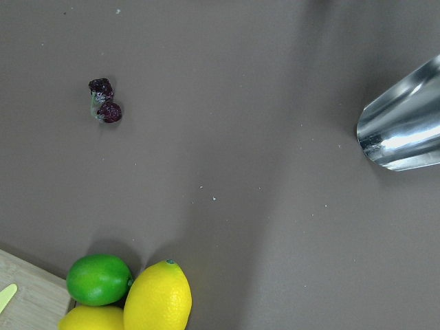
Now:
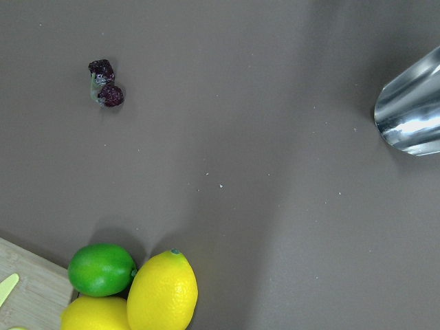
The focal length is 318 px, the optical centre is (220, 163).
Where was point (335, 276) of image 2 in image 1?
[322, 285]
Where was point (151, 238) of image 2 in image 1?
[147, 248]
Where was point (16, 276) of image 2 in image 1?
[15, 286]
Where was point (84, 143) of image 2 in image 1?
[83, 157]
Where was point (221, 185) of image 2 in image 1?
[214, 198]
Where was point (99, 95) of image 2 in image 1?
[98, 112]
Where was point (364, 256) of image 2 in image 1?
[349, 265]
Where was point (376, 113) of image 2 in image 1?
[358, 131]
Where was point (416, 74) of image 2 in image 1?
[397, 94]
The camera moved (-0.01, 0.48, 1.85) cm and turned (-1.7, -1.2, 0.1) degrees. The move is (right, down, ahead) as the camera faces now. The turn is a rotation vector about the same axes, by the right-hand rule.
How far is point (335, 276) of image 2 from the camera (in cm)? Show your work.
Same point in image 1: (322, 285)
Lens distortion: small
Without the rotation = (322, 285) rotated by (1.7, 1.2, -0.1) degrees = (328, 275)
Shift in x = 328 - 335 = -7 px, too small to triangulate
Depth ≈ 31.1 cm
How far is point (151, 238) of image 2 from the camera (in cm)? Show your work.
Same point in image 1: (147, 248)
Lens distortion: small
Without the rotation = (147, 248) rotated by (1.7, 1.2, -0.1) degrees = (155, 238)
Shift in x = 155 - 151 = 4 px, too small to triangulate
Depth ≈ 35.0 cm
